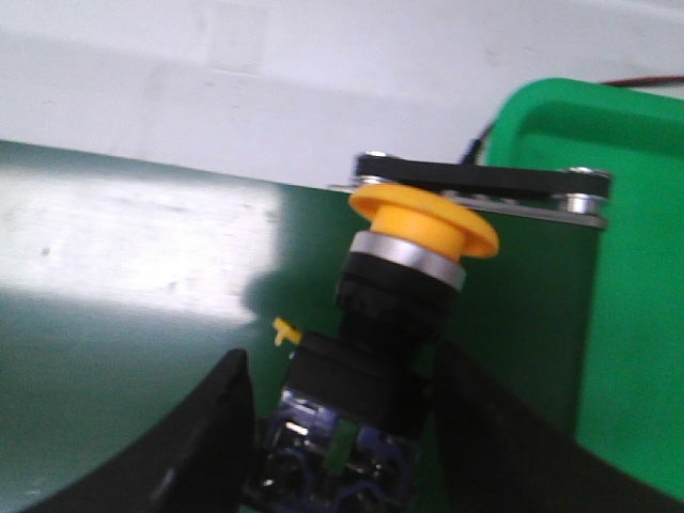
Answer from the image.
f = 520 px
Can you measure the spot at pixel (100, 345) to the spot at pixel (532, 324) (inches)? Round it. 7 in.
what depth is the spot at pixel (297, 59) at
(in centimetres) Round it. 31 cm.
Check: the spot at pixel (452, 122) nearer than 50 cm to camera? Yes.
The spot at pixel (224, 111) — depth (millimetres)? 300 mm.
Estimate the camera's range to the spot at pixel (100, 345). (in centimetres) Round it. 22 cm.
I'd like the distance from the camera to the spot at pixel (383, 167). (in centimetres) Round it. 25 cm.
